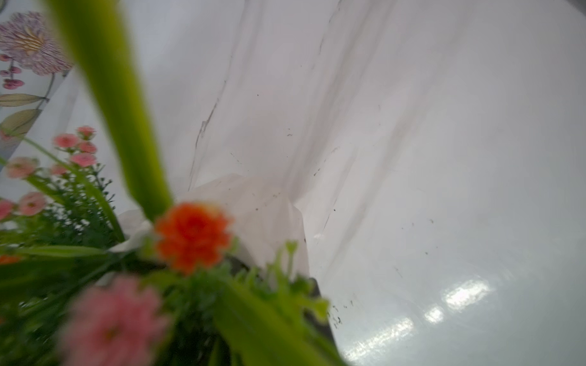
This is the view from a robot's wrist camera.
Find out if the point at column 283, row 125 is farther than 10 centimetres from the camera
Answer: yes
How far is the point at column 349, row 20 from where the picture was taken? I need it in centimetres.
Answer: 19.7
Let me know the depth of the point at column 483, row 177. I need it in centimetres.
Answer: 17.5
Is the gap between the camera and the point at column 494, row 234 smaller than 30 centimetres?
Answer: yes
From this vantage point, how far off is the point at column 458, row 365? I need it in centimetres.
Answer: 18.2
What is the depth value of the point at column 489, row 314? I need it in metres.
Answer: 0.176
